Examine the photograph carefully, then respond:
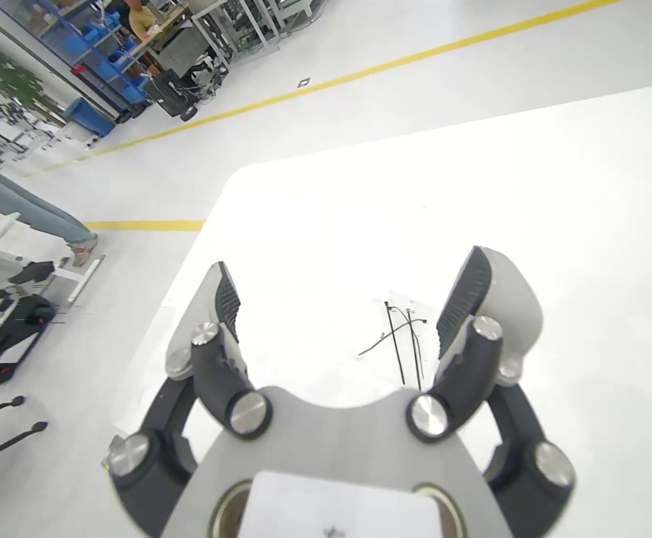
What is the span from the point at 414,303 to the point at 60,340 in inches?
109.16

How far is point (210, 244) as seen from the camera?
559 millimetres

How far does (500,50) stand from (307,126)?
4.476ft

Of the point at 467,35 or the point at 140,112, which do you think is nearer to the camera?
the point at 467,35

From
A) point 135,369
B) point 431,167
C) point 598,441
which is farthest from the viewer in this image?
point 135,369

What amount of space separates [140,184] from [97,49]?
89.57 inches

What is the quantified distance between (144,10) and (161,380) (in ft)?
14.518

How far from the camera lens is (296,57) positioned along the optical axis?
8.181ft

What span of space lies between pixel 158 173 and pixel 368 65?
8.067 feet

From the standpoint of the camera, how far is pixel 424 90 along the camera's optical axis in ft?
4.668

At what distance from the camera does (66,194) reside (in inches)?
142.24

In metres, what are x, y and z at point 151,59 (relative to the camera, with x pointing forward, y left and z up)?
(2.979, 2.247, 2.735)

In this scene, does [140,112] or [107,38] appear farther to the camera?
[140,112]

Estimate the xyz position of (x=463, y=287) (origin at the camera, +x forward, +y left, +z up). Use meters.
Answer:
(0.092, -0.056, -0.007)

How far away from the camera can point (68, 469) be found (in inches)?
57.08

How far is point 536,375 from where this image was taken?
229 millimetres

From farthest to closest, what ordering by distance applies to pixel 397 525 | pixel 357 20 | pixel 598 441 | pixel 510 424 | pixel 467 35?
1. pixel 357 20
2. pixel 467 35
3. pixel 598 441
4. pixel 510 424
5. pixel 397 525

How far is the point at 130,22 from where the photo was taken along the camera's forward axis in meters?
2.759

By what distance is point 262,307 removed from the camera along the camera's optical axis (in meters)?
0.414

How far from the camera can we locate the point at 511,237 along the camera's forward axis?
0.284 metres

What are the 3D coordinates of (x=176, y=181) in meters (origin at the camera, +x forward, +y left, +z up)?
(2.397, 1.487, 0.888)

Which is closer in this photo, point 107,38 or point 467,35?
point 467,35

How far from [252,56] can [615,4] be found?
361.6 centimetres
